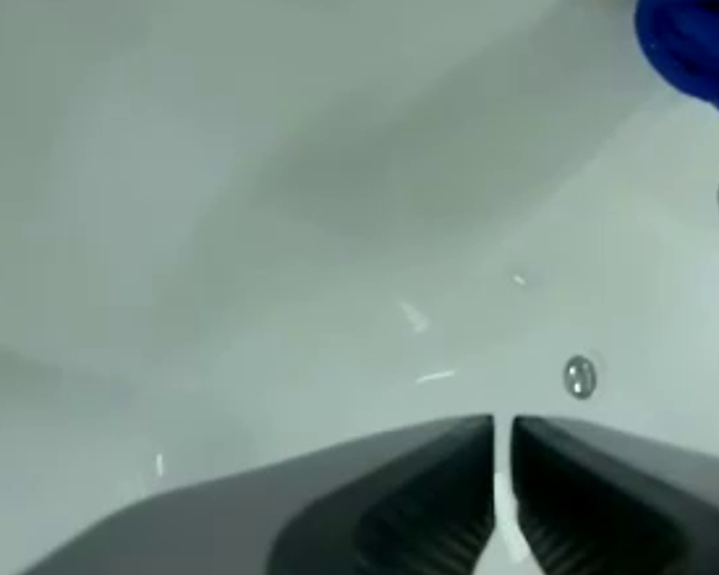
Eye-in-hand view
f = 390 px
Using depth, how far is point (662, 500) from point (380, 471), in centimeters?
5.4 cm

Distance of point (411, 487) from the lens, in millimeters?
76 mm

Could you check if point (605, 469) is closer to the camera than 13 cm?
Yes

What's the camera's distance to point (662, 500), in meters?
0.052 m

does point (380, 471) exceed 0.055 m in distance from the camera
Yes

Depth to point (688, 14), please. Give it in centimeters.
7.4 cm

